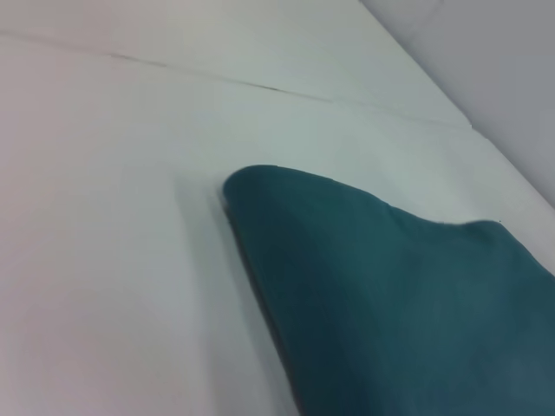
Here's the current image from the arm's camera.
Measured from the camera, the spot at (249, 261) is 28.2 centimeters away.
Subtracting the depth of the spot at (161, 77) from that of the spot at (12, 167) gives -12.9 centimeters.
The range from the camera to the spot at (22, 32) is 30.7 centimeters.
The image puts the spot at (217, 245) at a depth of 27.7 centimeters.
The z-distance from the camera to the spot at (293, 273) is 26.6 centimeters.
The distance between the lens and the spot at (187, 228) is 27.3 centimeters.
